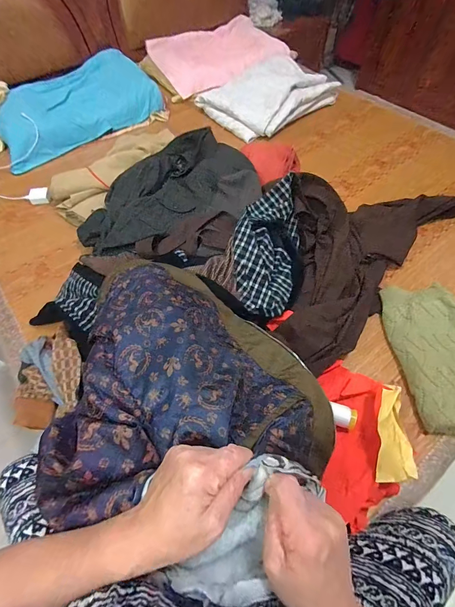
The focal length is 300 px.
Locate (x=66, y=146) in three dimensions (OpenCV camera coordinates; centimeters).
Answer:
(-61.5, -59.8, 114.2)

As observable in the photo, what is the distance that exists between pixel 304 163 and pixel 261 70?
560 mm

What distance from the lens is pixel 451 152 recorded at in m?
1.100

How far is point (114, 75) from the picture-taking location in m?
1.246

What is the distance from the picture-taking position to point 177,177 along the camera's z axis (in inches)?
34.81

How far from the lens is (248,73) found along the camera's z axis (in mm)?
1312

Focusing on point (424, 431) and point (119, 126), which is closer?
point (424, 431)

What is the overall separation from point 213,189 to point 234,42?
1.120m

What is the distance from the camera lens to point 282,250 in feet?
2.407

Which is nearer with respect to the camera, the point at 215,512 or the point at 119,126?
the point at 215,512

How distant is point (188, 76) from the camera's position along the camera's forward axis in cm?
137.0

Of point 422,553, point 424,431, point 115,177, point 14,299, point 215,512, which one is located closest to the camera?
point 215,512

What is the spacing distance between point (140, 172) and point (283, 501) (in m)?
0.932

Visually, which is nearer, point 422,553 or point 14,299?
point 422,553

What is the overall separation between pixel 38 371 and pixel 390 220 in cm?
100.0

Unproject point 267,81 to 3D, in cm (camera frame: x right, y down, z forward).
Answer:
(16.7, -92.8, 125.2)

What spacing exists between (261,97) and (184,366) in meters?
1.251

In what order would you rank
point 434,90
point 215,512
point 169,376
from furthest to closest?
point 434,90 > point 169,376 > point 215,512

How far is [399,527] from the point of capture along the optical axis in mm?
515

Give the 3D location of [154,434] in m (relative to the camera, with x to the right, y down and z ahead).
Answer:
(-0.080, 0.145, 0.332)

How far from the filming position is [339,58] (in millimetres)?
2221

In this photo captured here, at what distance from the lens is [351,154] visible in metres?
1.149

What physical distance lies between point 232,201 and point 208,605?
75.6cm
